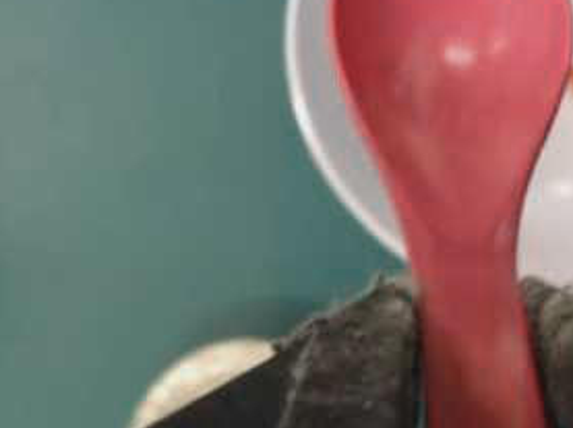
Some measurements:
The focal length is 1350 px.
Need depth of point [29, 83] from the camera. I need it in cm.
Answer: About 42.8 centimeters.
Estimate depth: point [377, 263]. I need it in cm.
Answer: About 38.9 centimeters.
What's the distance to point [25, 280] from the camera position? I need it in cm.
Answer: About 40.9 centimeters.
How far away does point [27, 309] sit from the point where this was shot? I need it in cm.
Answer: About 40.6 centimeters.
